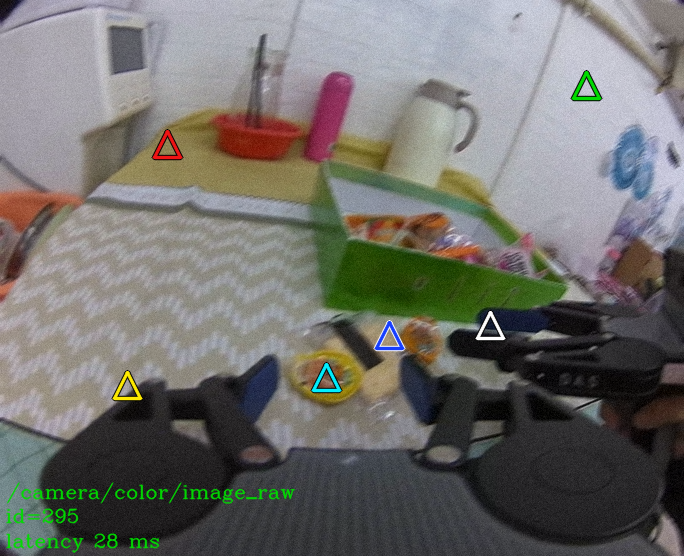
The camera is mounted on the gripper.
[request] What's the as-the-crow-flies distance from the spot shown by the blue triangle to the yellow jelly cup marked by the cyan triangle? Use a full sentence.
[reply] A straight line from the spot shown by the blue triangle to the yellow jelly cup marked by the cyan triangle would be 0.072 meters long.
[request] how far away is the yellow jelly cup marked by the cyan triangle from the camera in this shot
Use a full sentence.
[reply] The camera is separated from the yellow jelly cup marked by the cyan triangle by 0.191 meters.
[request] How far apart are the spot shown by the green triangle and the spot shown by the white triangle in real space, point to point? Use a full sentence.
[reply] The distance of the spot shown by the green triangle from the spot shown by the white triangle is about 1.060 meters.
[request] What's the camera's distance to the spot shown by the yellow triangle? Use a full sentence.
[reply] The spot shown by the yellow triangle is at a depth of 0.151 meters.
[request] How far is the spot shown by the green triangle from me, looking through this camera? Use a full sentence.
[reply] The z-distance from the camera to the spot shown by the green triangle is 0.682 meters.
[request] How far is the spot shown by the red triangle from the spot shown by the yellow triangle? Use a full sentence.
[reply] The straight-line distance between the spot shown by the red triangle and the spot shown by the yellow triangle is 0.521 meters.
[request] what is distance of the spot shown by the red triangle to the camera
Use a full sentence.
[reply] From the viewpoint of this photo, the spot shown by the red triangle is 0.493 meters away.
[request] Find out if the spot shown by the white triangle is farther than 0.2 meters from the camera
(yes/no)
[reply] yes
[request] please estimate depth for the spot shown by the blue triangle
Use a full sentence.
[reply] Measured from the camera, the spot shown by the blue triangle is 0.244 meters away.
